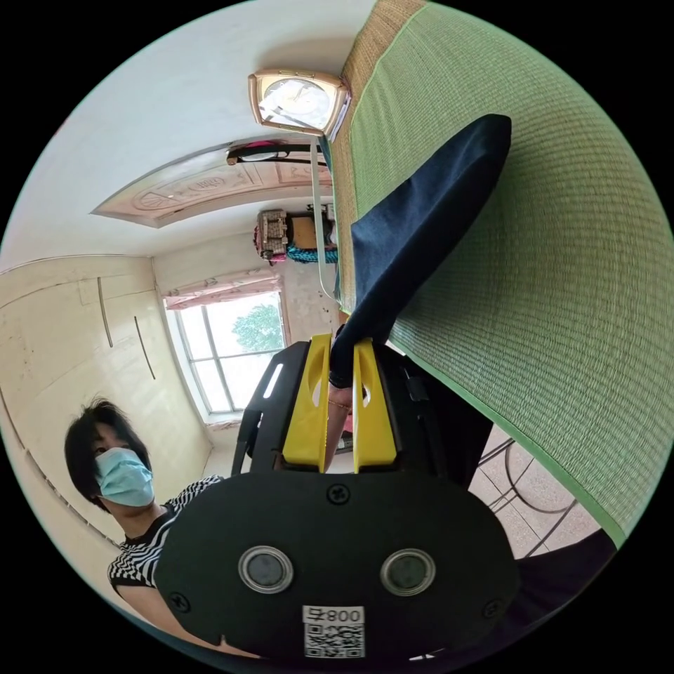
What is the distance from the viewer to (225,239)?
7.122ft

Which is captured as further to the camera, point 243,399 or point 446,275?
point 243,399

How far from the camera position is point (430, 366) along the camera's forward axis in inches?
10.96

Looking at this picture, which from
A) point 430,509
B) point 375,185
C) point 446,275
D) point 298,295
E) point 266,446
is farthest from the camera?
point 298,295

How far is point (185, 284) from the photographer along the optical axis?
2.30m

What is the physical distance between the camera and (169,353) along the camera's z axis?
255.7cm

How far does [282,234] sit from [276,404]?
205.6cm

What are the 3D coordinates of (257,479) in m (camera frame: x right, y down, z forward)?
(-0.023, 0.038, 0.047)

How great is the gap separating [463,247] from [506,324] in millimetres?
101

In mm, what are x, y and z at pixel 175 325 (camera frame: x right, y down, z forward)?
(-2651, -338, 2583)

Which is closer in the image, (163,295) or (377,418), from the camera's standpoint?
(377,418)

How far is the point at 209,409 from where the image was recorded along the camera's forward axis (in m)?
3.31

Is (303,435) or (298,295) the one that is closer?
(303,435)

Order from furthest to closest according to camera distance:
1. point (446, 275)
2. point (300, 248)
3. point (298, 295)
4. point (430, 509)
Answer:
point (298, 295) → point (300, 248) → point (446, 275) → point (430, 509)

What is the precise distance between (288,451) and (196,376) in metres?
3.89

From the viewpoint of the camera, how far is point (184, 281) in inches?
89.87

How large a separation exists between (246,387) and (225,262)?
2085mm

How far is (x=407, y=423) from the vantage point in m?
0.07

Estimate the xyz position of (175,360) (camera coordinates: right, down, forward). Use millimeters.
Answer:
(-2709, 242, 2646)

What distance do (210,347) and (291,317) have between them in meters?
1.47

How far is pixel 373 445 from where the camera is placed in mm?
64

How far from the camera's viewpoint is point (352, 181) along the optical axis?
477 millimetres
